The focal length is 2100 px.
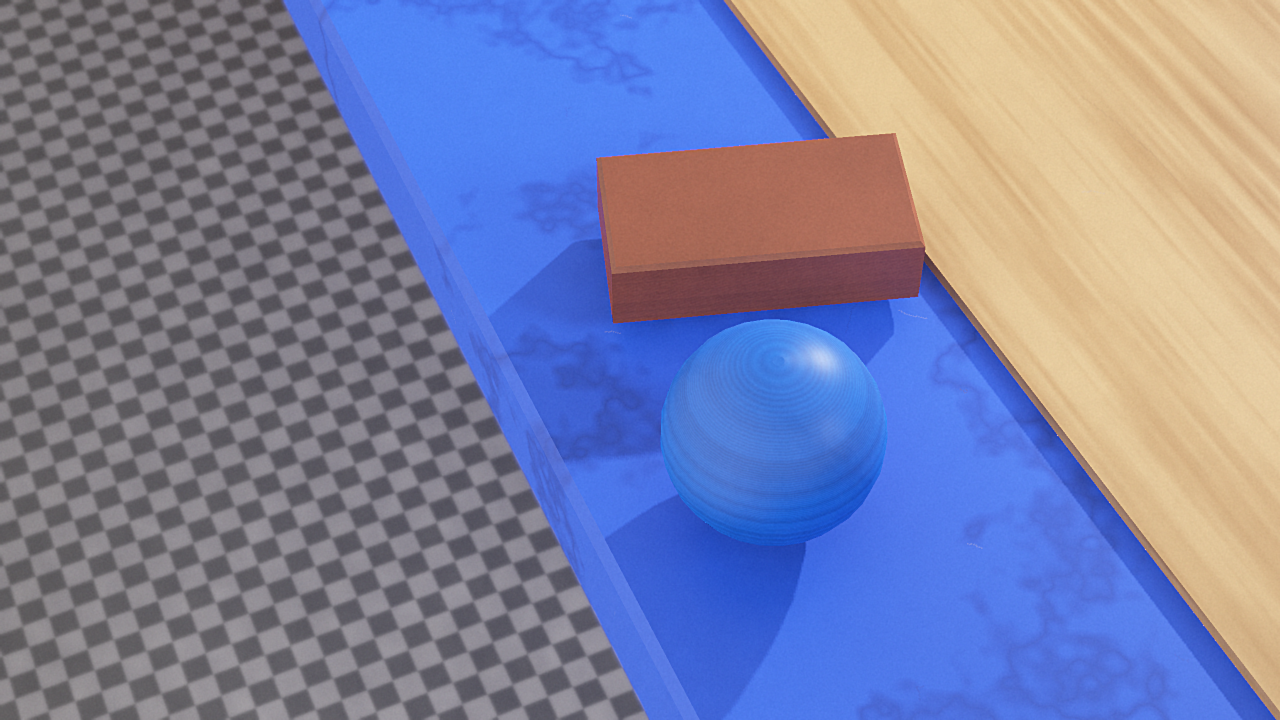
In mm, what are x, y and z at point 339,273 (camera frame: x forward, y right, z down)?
(1401, -201, -58)

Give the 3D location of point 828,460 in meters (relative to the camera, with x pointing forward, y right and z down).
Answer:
(0.351, 0.032, 0.017)

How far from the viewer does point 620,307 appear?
402 millimetres

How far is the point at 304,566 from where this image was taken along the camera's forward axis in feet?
4.115

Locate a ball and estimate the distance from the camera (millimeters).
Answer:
(773, 432), 349 millimeters

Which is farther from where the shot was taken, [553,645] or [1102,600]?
[553,645]

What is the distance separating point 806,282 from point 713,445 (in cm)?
6.1

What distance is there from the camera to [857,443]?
1.162 feet

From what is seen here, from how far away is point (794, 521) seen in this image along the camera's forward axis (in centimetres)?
35.6

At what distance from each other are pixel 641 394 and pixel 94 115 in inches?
46.37

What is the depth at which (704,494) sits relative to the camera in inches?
14.06

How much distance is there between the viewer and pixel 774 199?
0.405 metres

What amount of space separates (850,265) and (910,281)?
0.014 m

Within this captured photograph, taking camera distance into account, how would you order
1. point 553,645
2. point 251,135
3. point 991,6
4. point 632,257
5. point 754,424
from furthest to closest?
point 251,135 > point 553,645 > point 991,6 > point 632,257 > point 754,424

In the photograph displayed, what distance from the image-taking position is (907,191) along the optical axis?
40.6cm

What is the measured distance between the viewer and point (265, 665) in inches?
47.69

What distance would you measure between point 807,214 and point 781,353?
56 millimetres

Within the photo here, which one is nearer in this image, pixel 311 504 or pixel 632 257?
pixel 632 257
